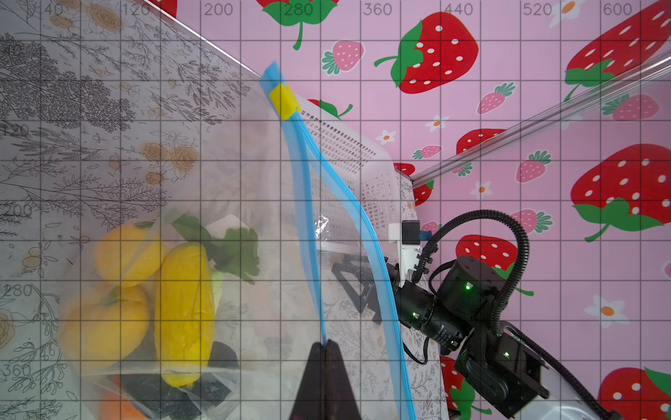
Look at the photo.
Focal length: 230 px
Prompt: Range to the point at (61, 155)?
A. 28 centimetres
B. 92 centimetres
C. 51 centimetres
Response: A.

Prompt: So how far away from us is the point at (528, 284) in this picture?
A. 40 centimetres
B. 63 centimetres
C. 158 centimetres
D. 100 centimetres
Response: B.

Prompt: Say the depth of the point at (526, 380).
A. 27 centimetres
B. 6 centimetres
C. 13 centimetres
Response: A.

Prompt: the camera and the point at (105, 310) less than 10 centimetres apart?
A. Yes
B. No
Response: B.

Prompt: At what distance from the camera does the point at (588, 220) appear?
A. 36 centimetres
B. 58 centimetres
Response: B.

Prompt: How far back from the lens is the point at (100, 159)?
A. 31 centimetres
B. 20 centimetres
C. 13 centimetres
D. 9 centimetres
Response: A.

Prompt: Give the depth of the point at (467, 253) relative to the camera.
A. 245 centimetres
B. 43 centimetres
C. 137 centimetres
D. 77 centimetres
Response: D.

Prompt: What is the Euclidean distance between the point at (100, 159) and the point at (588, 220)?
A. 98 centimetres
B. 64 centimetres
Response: A.

